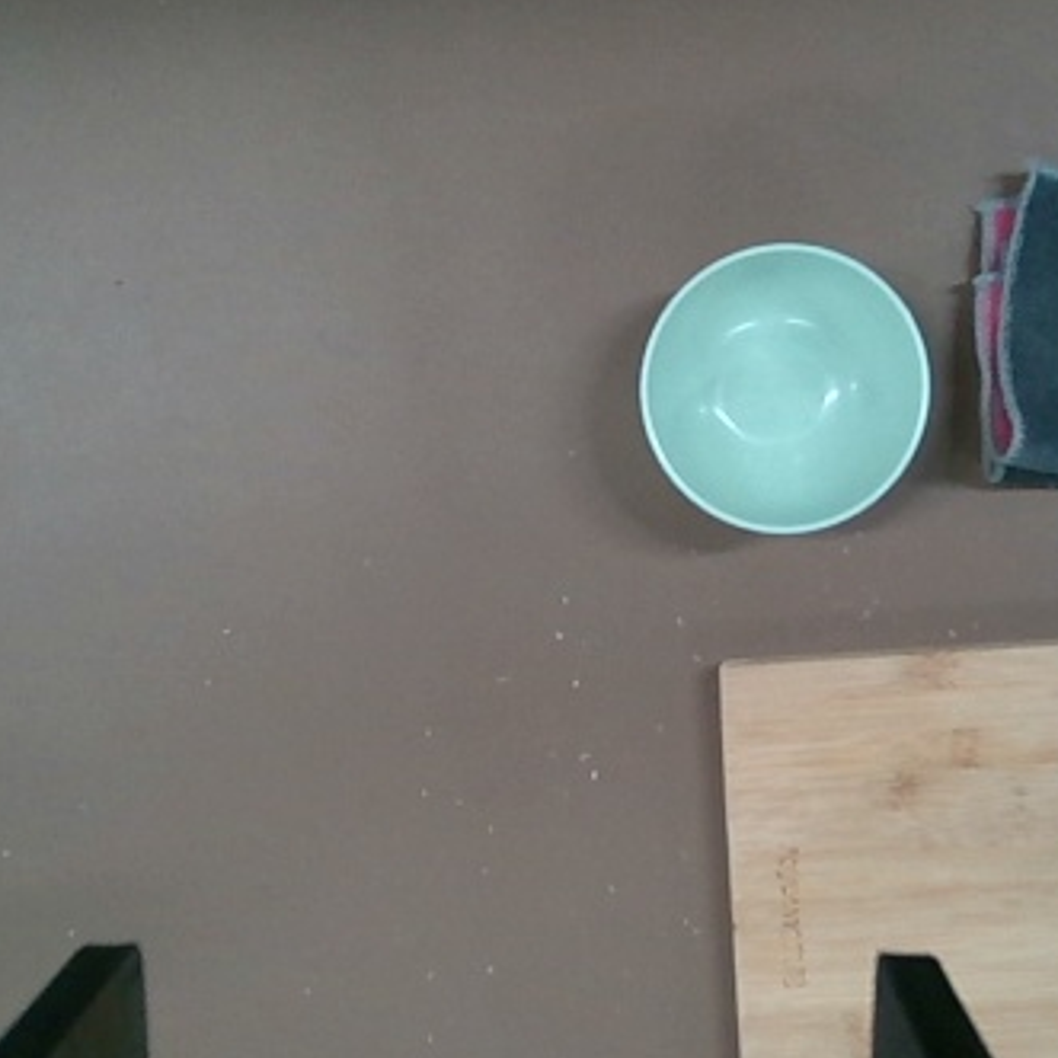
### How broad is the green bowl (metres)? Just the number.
0.121

